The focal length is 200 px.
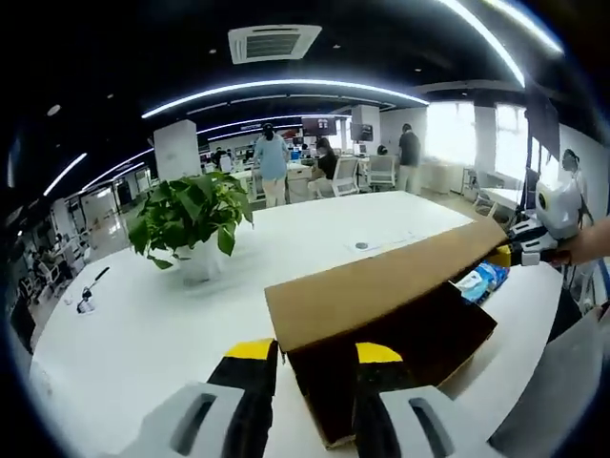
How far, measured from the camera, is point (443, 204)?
3156mm

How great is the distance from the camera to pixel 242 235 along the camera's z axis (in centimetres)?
76.7

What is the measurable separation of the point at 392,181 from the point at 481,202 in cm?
158.3

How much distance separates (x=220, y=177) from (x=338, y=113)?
6467 mm

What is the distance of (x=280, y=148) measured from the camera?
8.037 ft

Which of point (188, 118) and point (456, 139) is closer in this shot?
point (456, 139)

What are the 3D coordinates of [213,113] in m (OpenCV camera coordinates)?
(-2.763, -3.679, 4.031)

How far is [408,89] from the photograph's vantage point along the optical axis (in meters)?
3.280

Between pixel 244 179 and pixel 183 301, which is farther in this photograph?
pixel 244 179

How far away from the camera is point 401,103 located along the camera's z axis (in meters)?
4.175

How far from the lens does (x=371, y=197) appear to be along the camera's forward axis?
3.705 feet

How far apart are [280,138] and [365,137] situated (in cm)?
173.4

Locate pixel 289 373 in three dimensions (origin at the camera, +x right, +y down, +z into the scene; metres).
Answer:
(-0.040, 0.198, 0.273)

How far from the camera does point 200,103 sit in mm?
3204

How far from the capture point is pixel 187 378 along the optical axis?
246 millimetres

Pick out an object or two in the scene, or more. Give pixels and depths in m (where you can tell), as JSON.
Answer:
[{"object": "potted green plant", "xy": [191, 215], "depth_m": 0.346}, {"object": "white table", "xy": [143, 334]}, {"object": "box", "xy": [429, 334], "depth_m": 0.291}, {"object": "blue-and-white soft pack", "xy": [481, 280], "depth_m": 0.341}]

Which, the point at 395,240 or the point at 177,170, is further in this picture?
the point at 177,170

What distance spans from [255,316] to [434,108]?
583.6 cm
